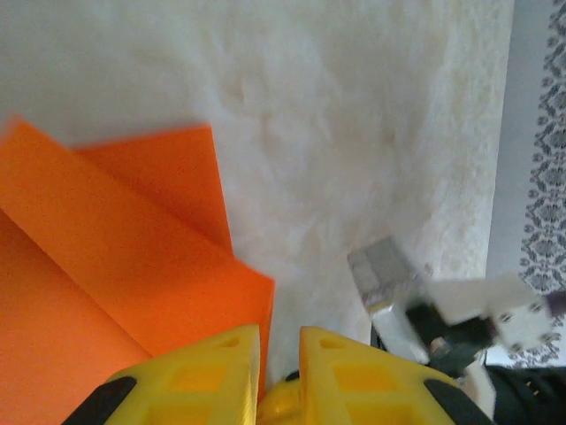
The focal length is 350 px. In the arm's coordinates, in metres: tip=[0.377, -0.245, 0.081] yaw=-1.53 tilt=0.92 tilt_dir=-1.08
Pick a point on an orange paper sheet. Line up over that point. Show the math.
Orange paper sheet: pixel (170, 307)
Going straight down, the gripper lands at: (163, 295)
Gap right in the image ≈ 0.003 m
Gap up in the image ≈ -0.005 m
Image right, in the arm's axes = (cos(yaw), sin(yaw)) = (cos(-1.53), sin(-1.53)) = (0.041, -0.999)
Image up, in the arm's axes = (-sin(yaw), cos(yaw)) = (0.999, 0.041)
Move = gap right × image right + gap up × image up = 0.003 × (0.041, -0.999) + (-0.005) × (0.999, 0.041) = (-0.005, -0.003) m
New position = tip + move = (0.377, -0.245) + (-0.005, -0.003) = (0.372, -0.248) m
Length of the move = √((-0.005)² + (-0.003)²) = 0.006 m
Lined up before the move (within 0.02 m)? 0.006 < 0.02, so yes
